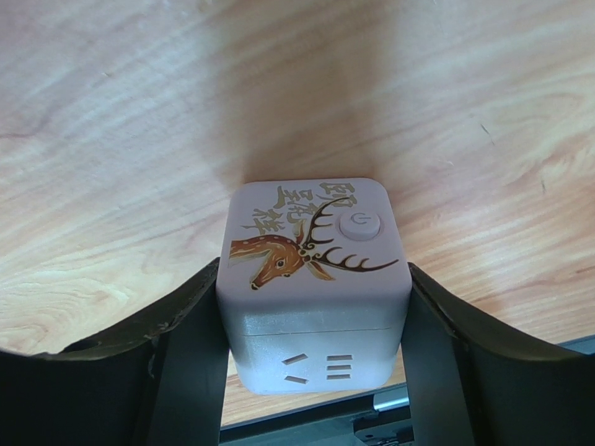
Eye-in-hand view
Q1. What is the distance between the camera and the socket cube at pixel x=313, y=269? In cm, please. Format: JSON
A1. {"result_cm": 11.3}

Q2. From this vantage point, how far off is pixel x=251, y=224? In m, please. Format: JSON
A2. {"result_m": 0.129}

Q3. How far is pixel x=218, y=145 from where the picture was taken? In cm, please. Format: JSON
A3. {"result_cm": 14.0}

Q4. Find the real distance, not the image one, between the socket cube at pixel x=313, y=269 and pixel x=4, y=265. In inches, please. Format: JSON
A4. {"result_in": 5.9}

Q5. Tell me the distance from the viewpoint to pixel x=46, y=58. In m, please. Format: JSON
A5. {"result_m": 0.119}

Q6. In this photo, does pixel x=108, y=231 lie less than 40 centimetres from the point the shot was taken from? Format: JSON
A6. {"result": true}

